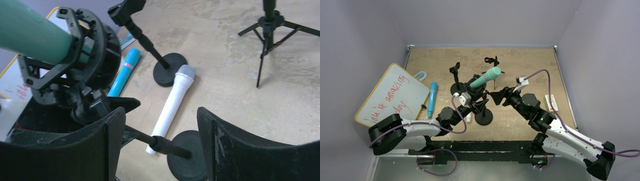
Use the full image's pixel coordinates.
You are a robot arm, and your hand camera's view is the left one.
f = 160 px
Q1. How far are you from the white microphone at (172,105)? Measure from the fingertips. Answer in cm. Tell me briefly.
A1. About 24.8 cm straight-line.

Q2. Fingertips to the pole at (160,144): how far? Answer in cm. Tell me briefly.
A2. About 12.6 cm.

